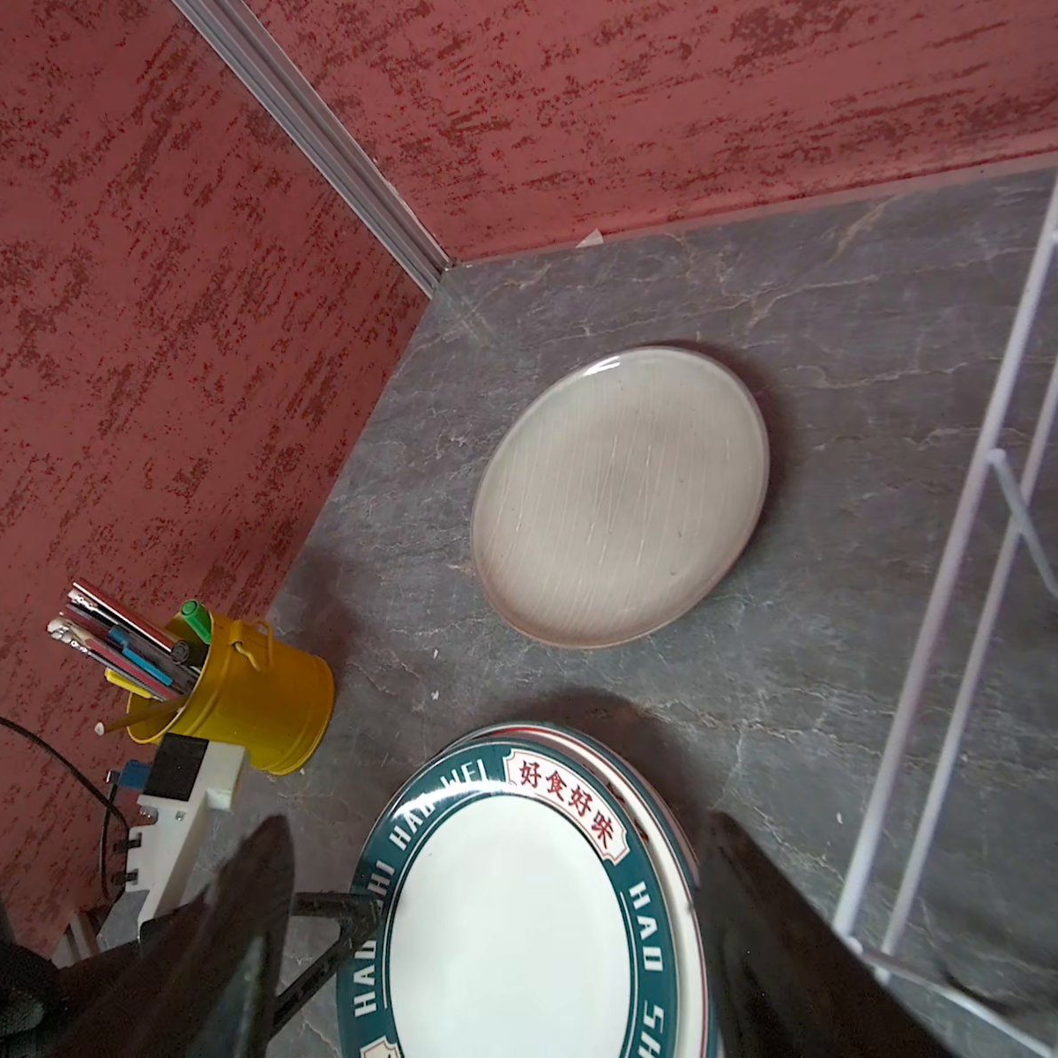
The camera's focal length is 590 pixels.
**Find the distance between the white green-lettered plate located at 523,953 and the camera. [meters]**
0.300 m.

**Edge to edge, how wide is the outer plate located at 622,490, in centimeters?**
20.0 cm.

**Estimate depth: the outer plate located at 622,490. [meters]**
0.392 m.

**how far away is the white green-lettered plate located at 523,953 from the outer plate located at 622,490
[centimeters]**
25.1 cm.

